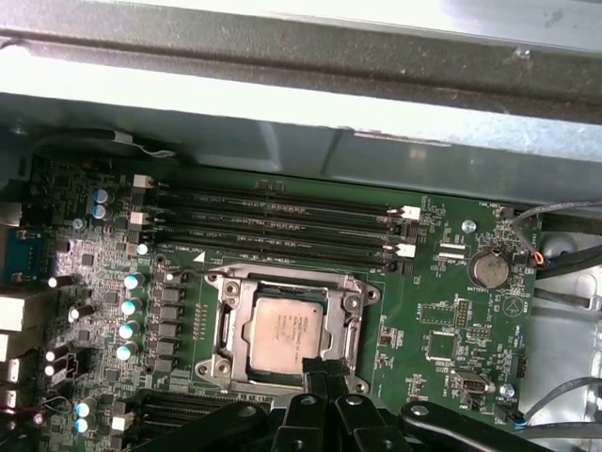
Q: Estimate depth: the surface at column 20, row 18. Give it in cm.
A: 6.7
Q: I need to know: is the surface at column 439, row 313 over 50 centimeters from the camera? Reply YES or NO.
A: NO.
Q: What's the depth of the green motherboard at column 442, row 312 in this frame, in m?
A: 0.219
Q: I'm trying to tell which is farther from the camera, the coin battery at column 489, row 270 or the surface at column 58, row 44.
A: coin battery at column 489, row 270
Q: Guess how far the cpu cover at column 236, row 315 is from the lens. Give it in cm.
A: 21.1
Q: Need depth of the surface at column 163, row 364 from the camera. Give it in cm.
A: 21.3
